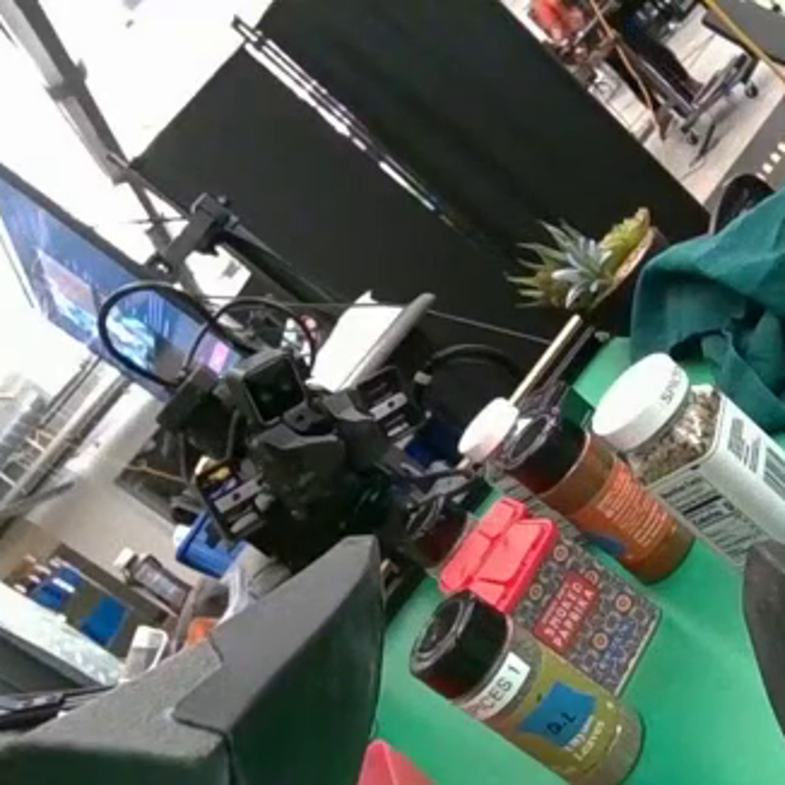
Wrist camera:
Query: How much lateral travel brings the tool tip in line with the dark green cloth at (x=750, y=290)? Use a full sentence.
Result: The lateral offset of the dark green cloth at (x=750, y=290) from the gripper fingertips is 0.134 metres right.
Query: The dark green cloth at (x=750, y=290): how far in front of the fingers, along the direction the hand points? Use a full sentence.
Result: The axial distance from the jaws to the dark green cloth at (x=750, y=290) is 0.349 metres.
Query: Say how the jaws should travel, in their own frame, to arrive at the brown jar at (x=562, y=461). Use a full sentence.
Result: In the tool frame, the offset from the fingertips to the brown jar at (x=562, y=461) is 0.024 metres right, 0.096 metres down and 0.276 metres forward.
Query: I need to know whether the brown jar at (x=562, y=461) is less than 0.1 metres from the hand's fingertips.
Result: No
